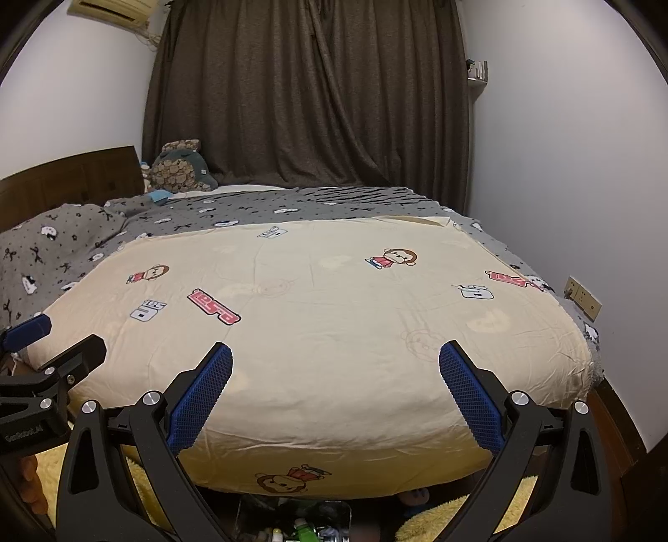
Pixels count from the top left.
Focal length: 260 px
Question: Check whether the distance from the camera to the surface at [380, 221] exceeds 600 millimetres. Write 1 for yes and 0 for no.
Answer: 1

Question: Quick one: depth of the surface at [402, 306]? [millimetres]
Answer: 391 millimetres.

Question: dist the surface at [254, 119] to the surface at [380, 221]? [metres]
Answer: 1.355 metres.

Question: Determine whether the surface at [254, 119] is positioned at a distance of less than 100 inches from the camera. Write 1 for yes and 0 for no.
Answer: 1

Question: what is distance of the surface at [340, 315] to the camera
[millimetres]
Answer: 376 millimetres.

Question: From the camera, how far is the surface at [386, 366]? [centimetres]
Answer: 28.4 centimetres.

